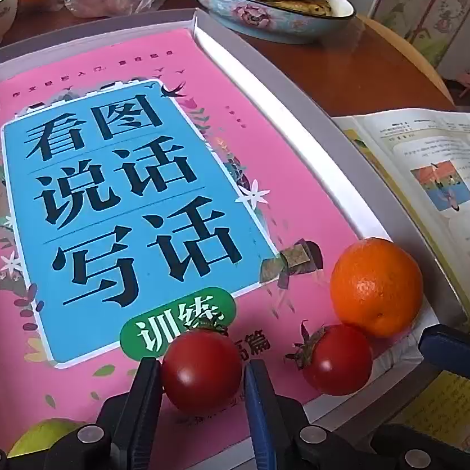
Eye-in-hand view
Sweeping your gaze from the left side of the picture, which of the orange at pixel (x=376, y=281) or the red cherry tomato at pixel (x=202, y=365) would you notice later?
the orange
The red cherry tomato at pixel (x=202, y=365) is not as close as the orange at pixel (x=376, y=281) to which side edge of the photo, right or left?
right
